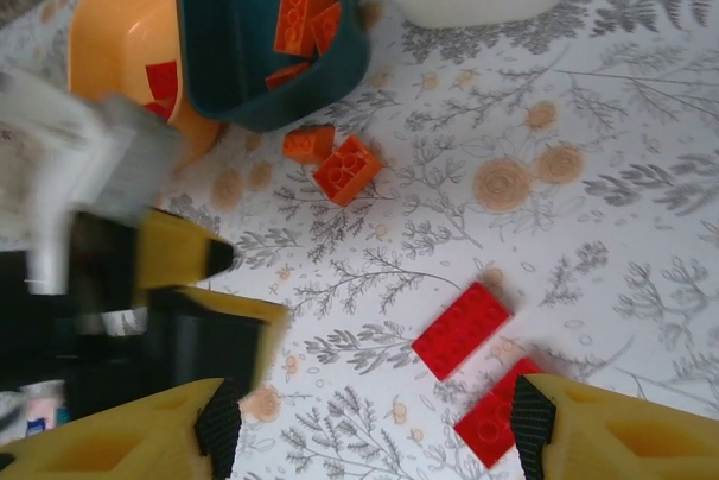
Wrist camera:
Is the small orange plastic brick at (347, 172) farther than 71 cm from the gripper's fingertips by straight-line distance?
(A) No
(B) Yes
(A) No
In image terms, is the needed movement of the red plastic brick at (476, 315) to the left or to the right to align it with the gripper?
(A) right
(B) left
(B) left
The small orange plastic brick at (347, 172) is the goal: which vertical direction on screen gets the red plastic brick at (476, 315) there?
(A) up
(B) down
(A) up
